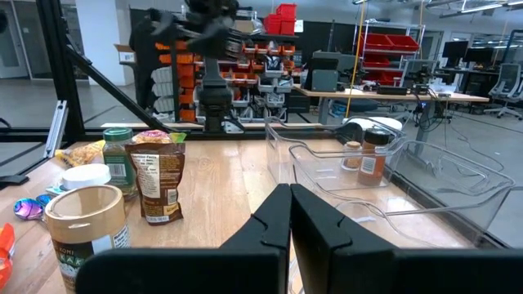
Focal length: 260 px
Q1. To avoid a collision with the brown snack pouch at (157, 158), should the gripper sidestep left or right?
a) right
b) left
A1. a

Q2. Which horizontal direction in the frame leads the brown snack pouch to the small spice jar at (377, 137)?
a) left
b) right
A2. b

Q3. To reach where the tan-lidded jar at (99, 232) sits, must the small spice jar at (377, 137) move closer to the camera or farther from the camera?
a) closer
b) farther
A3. a

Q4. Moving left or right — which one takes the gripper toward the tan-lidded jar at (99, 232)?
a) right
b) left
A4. b

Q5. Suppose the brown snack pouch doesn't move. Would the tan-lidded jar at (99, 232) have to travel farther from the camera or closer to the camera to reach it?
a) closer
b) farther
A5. b

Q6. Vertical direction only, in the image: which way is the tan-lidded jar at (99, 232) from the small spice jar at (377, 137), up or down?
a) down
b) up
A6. a

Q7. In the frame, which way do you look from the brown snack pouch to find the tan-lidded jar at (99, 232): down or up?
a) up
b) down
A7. b

